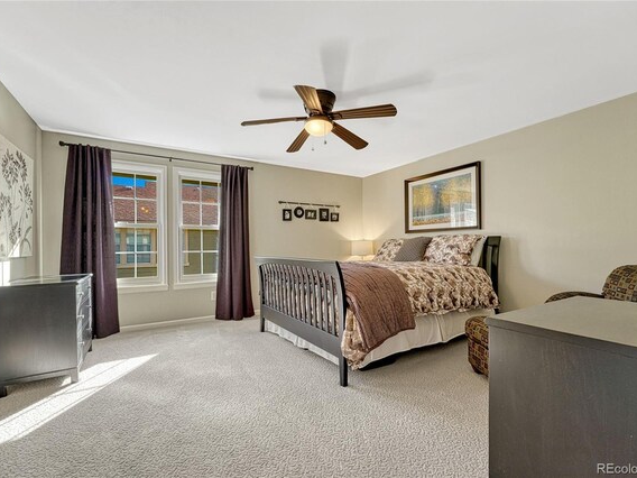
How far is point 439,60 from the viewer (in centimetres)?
218

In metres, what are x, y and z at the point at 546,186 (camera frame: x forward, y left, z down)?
(3.33, -2.39, -0.55)

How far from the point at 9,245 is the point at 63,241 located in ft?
3.01

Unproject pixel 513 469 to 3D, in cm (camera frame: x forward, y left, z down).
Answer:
(80, -49, 59)

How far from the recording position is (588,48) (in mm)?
2100

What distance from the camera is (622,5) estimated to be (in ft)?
5.69

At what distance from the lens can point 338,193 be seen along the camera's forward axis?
216 inches

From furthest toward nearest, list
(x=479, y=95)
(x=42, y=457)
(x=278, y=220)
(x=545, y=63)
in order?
(x=278, y=220) → (x=479, y=95) → (x=545, y=63) → (x=42, y=457)

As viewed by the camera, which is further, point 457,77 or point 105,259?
point 105,259

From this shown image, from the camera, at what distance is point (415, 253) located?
4.11 m

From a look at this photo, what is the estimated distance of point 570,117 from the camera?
315 cm

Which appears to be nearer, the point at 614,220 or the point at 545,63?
the point at 545,63

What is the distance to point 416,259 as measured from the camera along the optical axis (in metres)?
4.07

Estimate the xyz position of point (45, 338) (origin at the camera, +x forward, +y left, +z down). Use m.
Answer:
(2.21, 1.99, 0.72)

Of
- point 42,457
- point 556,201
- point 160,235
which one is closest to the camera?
point 42,457

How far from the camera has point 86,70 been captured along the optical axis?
87.7 inches

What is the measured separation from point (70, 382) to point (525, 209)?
15.0ft

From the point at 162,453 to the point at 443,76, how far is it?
119 inches

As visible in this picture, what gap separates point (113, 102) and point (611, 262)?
469cm

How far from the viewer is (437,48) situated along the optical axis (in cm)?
205

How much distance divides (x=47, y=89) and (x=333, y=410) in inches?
130

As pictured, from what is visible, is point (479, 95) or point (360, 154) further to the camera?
point (360, 154)

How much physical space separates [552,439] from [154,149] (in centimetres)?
445
